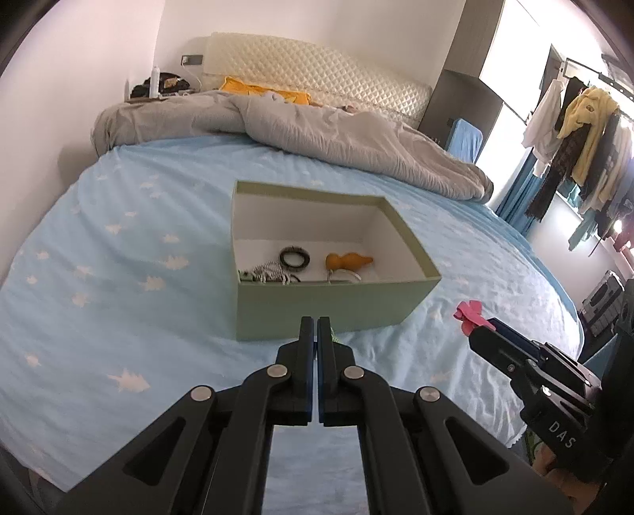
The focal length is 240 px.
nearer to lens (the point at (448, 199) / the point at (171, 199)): the point at (171, 199)
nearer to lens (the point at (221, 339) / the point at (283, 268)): the point at (221, 339)
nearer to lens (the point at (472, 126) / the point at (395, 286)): the point at (395, 286)
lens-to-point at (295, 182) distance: 22.4 inches
